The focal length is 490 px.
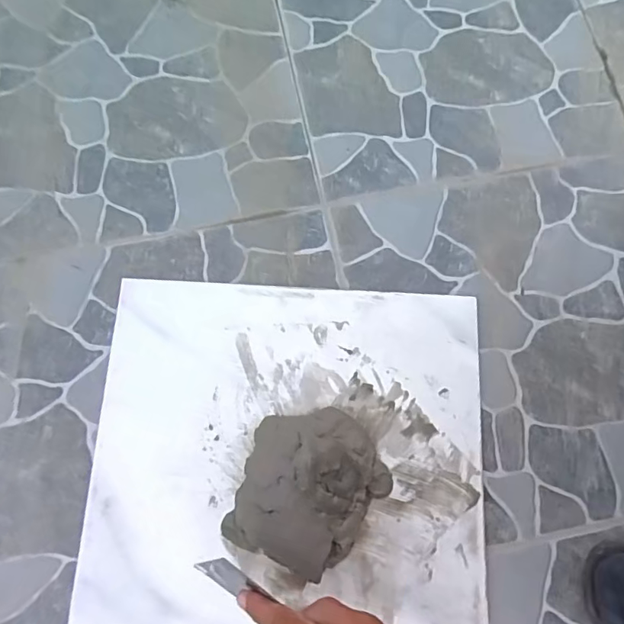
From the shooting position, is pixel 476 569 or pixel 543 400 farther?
pixel 543 400

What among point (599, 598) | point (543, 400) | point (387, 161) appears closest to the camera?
point (599, 598)

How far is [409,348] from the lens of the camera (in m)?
0.531

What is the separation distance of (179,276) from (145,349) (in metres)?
0.088

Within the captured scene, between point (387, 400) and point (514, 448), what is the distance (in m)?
0.143

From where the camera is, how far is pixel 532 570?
491 mm

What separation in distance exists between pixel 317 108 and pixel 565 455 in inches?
18.93

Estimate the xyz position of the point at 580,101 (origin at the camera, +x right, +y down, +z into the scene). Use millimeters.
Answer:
(338, -265, 621)

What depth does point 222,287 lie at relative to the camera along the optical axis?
53.8 cm

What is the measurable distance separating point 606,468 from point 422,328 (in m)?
0.237

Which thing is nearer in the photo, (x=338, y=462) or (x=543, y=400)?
(x=338, y=462)

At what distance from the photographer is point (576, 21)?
64.8cm

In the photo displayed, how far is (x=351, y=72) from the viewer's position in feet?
2.001

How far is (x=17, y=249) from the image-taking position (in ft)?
1.801

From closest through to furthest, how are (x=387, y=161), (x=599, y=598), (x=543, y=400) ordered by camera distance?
(x=599, y=598) → (x=543, y=400) → (x=387, y=161)

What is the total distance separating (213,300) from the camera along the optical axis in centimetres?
53.4

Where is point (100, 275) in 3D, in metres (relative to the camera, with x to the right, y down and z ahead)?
(-0.236, -0.041, 0.551)

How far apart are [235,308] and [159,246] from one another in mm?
116

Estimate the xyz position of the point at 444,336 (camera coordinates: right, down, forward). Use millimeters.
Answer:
(143, 27, 534)

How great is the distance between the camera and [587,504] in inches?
19.90

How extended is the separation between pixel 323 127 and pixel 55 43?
344 millimetres

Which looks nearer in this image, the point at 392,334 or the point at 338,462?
the point at 338,462

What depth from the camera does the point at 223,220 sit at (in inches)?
22.37
